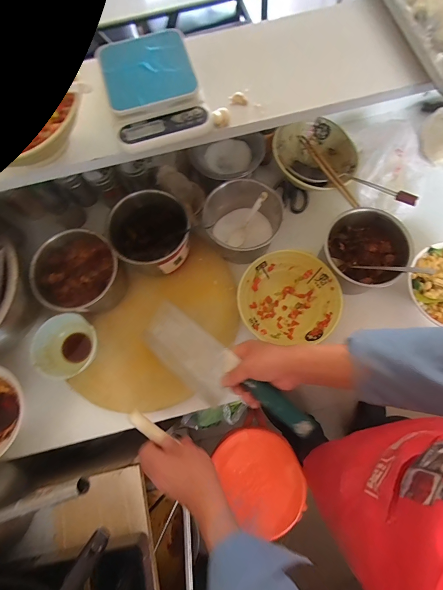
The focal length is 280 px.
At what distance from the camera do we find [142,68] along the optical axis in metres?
0.409

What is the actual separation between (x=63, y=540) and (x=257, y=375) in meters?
0.454

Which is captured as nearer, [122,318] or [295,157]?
[122,318]

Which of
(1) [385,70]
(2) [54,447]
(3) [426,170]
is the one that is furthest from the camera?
(3) [426,170]

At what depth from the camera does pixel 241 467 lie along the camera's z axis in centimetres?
78.0

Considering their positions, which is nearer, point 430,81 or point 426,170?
point 430,81

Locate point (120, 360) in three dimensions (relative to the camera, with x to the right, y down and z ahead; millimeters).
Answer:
(-200, 129, 557)

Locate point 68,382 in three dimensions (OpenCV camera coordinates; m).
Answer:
(-0.294, 0.169, 0.541)

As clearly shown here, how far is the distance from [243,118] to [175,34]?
15.6 centimetres

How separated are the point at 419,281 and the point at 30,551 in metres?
0.846

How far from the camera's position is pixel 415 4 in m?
0.423

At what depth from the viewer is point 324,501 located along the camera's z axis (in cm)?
52.5

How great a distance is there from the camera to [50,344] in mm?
531

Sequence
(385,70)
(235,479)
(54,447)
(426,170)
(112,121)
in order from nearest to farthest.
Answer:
(112,121) → (385,70) → (54,447) → (426,170) → (235,479)

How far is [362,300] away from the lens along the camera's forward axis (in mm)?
626

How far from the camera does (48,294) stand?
0.521 meters

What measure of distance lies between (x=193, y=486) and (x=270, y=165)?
64.0 centimetres

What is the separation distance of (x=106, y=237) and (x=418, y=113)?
76.9cm

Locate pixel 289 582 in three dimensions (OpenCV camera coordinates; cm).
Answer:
(7.7, 32.6, 31.9)

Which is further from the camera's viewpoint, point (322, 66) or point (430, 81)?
point (322, 66)

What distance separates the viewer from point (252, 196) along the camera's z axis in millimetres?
594

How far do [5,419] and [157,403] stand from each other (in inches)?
11.51

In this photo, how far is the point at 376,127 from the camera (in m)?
0.623
